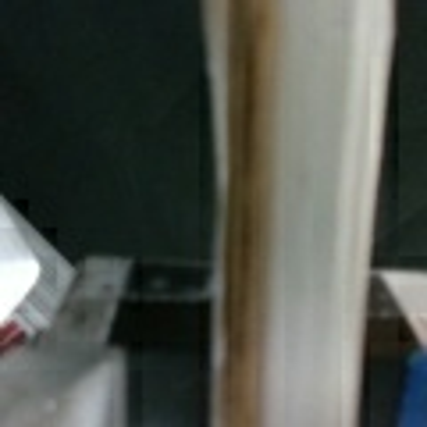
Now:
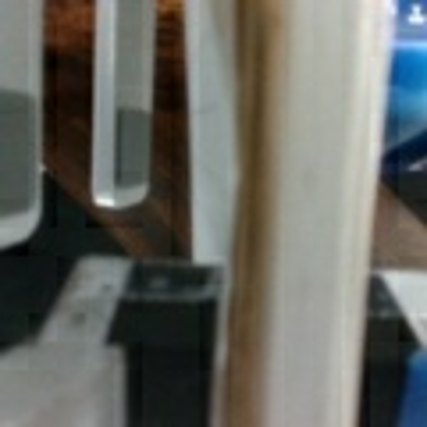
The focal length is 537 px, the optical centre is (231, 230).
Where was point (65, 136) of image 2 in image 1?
out of view
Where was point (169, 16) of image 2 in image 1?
out of view
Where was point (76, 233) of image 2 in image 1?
out of view
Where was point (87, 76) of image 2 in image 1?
out of view
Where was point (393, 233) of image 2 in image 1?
out of view
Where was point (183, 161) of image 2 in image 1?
out of view
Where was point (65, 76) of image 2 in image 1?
out of view
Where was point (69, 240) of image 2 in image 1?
out of view
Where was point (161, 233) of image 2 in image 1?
out of view
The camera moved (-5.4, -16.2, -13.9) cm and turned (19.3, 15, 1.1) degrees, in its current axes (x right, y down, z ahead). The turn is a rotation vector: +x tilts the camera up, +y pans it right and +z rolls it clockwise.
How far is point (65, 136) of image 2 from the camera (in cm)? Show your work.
In image 1: out of view, so can't triangulate
Estimated depth ≈ 35.1 cm
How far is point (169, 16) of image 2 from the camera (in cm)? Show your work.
In image 1: out of view, so can't triangulate
Estimated depth ≈ 24.0 cm
